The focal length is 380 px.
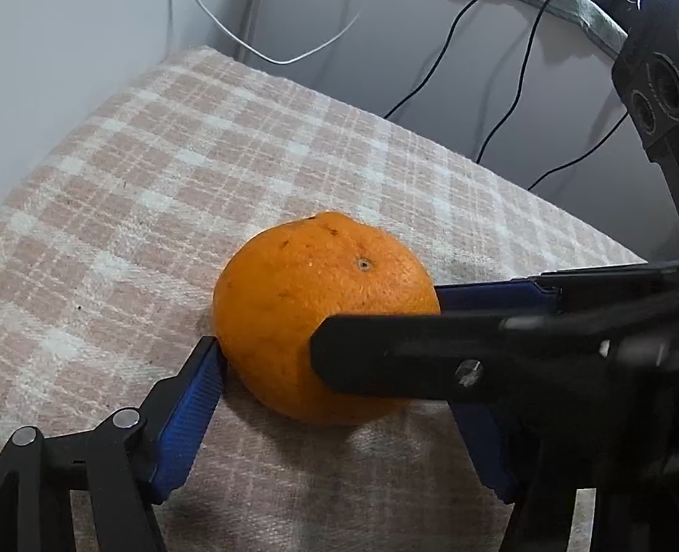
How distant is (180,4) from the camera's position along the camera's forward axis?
0.211m

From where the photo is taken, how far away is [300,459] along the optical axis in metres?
0.119

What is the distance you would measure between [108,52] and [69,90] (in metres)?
0.038

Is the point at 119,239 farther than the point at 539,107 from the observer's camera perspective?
No

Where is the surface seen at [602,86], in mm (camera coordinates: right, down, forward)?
(349, -238, 362)

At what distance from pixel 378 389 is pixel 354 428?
6.2 centimetres

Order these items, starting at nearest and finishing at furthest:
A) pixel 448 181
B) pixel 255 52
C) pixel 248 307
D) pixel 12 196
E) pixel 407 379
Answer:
pixel 407 379 < pixel 248 307 < pixel 12 196 < pixel 448 181 < pixel 255 52

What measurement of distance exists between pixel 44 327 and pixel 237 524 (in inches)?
3.69

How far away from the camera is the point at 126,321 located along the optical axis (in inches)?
4.79

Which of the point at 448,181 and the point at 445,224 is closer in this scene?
the point at 445,224

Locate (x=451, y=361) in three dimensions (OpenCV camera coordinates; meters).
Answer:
(0.021, 0.016, 0.069)

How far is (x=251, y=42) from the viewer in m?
0.393

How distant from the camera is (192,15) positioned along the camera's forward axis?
24.3 cm

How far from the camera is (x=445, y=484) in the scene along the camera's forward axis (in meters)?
0.131

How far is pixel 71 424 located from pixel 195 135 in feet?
0.529

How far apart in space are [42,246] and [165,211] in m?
0.059

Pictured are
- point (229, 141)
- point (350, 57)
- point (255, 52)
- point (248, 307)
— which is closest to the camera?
point (248, 307)

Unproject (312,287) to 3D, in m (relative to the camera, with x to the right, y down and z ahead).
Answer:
(-0.007, 0.003, 0.099)

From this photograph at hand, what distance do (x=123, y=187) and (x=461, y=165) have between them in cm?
23.8

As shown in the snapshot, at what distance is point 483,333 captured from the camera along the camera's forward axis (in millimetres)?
67

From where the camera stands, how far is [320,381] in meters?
0.093

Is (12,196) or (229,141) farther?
(229,141)

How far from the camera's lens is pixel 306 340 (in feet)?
0.311
